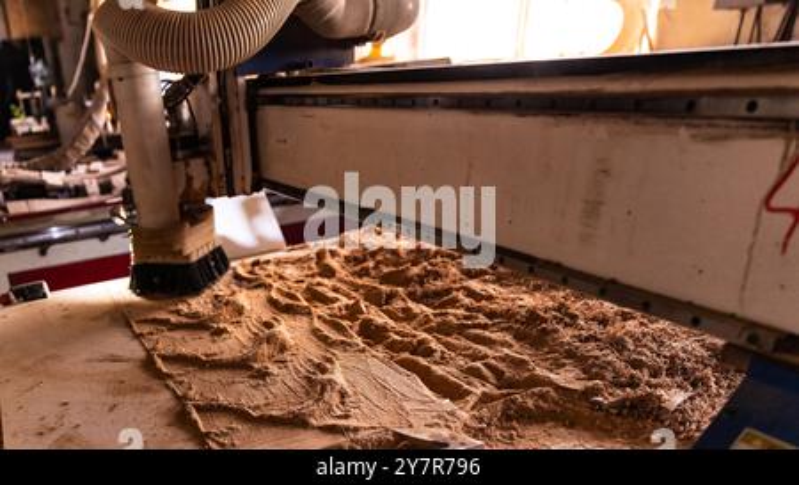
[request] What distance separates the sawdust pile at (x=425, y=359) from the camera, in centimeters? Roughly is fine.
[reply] 120 centimeters
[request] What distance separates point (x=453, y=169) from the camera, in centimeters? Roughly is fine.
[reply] 100 centimeters
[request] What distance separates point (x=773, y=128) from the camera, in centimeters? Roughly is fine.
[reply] 68 centimeters
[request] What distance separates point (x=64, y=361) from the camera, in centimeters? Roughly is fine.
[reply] 125 centimeters
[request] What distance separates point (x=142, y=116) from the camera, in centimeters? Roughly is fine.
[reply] 139 centimeters
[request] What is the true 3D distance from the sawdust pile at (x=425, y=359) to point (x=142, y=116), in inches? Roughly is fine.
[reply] 31 inches
